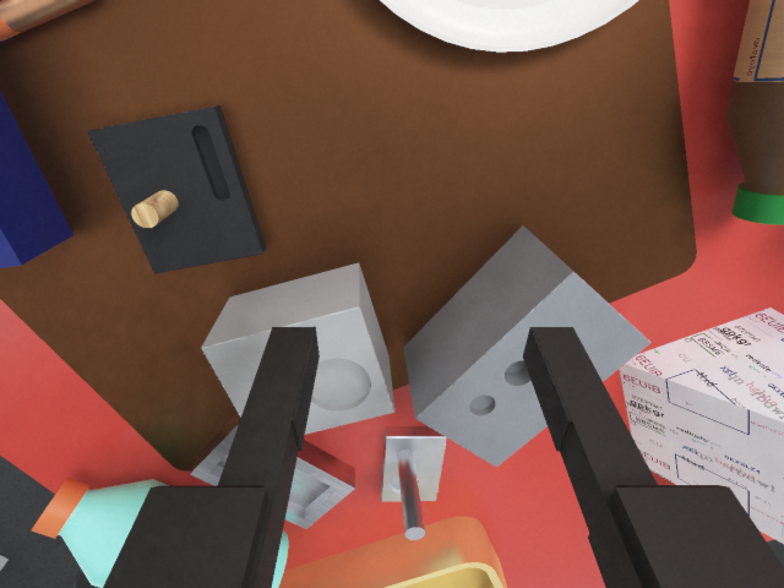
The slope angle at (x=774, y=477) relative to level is 61 deg.
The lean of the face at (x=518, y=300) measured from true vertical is 0 deg.
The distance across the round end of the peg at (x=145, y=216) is 1 centimeter.
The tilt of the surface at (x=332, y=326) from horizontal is 0 deg.
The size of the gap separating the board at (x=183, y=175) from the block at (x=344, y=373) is 2 centimeters.
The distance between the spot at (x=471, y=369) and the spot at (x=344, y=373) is 6 centimeters.
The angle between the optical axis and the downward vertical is 28 deg.
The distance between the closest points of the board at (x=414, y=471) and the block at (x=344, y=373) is 5 centimeters.
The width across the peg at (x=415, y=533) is 1 centimeter.
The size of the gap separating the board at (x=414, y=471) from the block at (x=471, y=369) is 3 centimeters.
